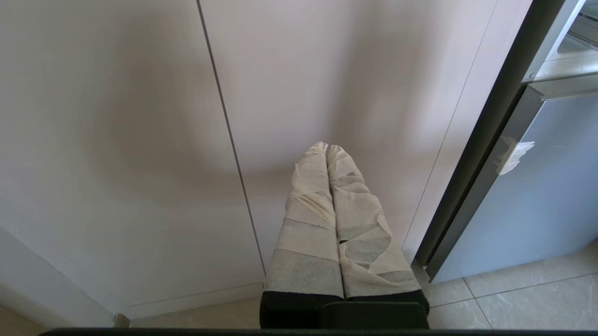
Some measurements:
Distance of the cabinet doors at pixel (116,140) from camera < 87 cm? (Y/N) Y.
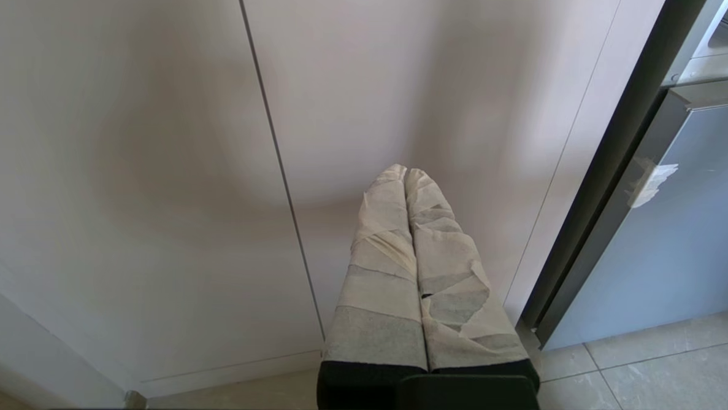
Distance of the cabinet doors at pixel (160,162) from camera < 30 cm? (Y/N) N.
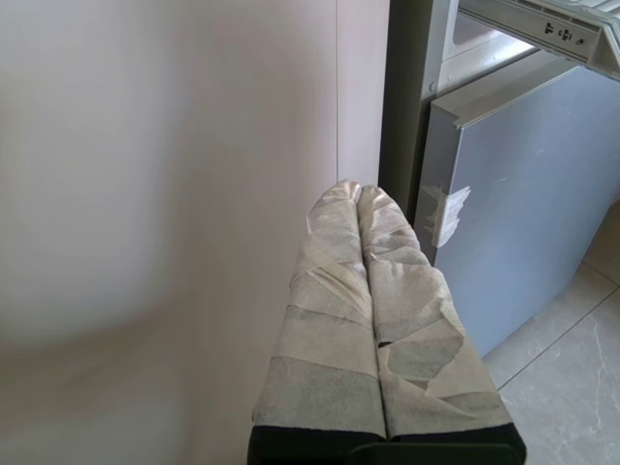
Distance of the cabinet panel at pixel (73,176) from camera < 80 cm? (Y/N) Y.
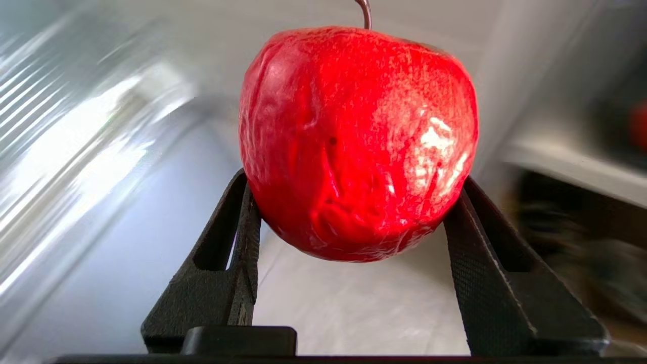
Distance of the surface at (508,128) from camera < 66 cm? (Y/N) Y.
